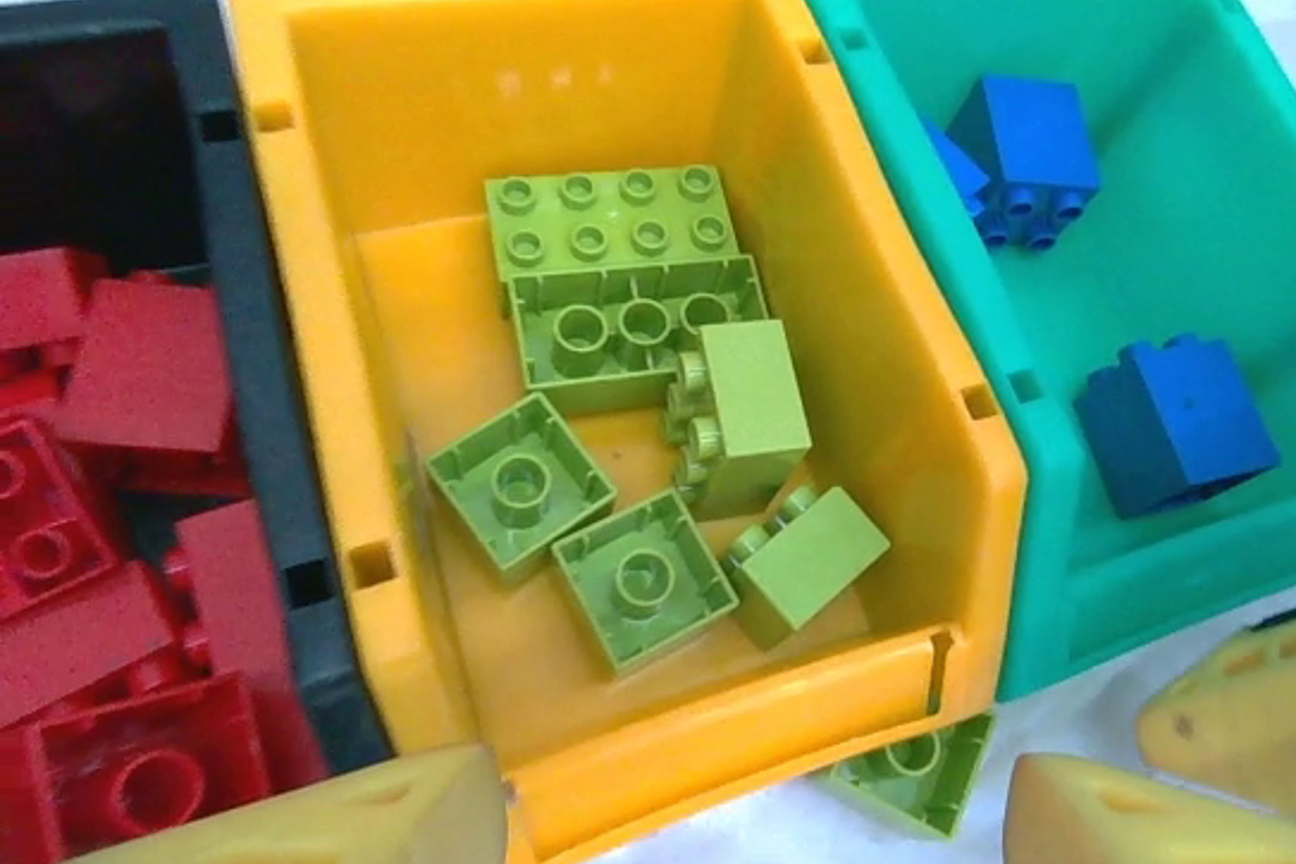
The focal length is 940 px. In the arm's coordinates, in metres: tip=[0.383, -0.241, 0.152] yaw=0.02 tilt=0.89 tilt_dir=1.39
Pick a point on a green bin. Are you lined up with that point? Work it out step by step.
Green bin: at (1242, 161)
Where the gripper would land, going straight down: (633, 828)
Error right in the image: about 0.147 m
Error up in the image: about 0.163 m
Image right, in the arm's axes = (cos(yaw), sin(yaw)) = (cos(0.02), sin(0.02)) = (1.000, 0.020)
Image up, in the arm's axes = (-sin(yaw), cos(yaw)) = (-0.020, 1.000)
Move = error right * image right + error up * image up = 0.147 * (1.000, 0.020) + 0.163 * (-0.020, 1.000) = (0.144, 0.166) m
Target = tip + move = (0.383, -0.241) + (0.144, 0.166) = (0.527, -0.075) m
Distance to move = sqrt(0.144^2 + 0.166^2) = 0.220 m
Lined up (within 0.02 m)? 0.220 >= 0.02, so no
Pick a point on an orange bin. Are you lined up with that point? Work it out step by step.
Orange bin: at (313, 232)
Where the gripper would land, going straight down: (633, 828)
Error right in the image: about -0.068 m
Error up in the image: about 0.096 m
Image right, in the arm's axes = (cos(yaw), sin(yaw)) = (cos(0.02), sin(0.02)) = (1.000, 0.020)
Image up, in the arm's axes = (-sin(yaw), cos(yaw)) = (-0.020, 1.000)
Move = error right * image right + error up * image up = -0.068 * (1.000, 0.020) + 0.096 * (-0.020, 1.000) = (-0.070, 0.095) m
Target = tip + move = (0.383, -0.241) + (-0.070, 0.095) = (0.313, -0.146) m
Distance to move = sqrt((-0.070)^2 + 0.095^2) = 0.118 m
Lined up (within 0.02 m)? 0.118 >= 0.02, so no
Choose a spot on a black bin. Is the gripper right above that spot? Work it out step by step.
Black bin: at (120, 22)
Where the gripper would land, going straight down: (633, 828)
Error right in the image: about -0.109 m
Error up in the image: about 0.136 m
Image right, in the arm's axes = (cos(yaw), sin(yaw)) = (cos(0.02), sin(0.02)) = (1.000, 0.020)
Image up, in the arm's axes = (-sin(yaw), cos(yaw)) = (-0.020, 1.000)
Move = error right * image right + error up * image up = -0.109 * (1.000, 0.020) + 0.136 * (-0.020, 1.000) = (-0.112, 0.134) m
Target = tip + move = (0.383, -0.241) + (-0.112, 0.134) = (0.271, -0.107) m
Distance to move = sqrt((-0.112)^2 + 0.134^2) = 0.175 m
Lined up (within 0.02 m)? 0.175 >= 0.02, so no
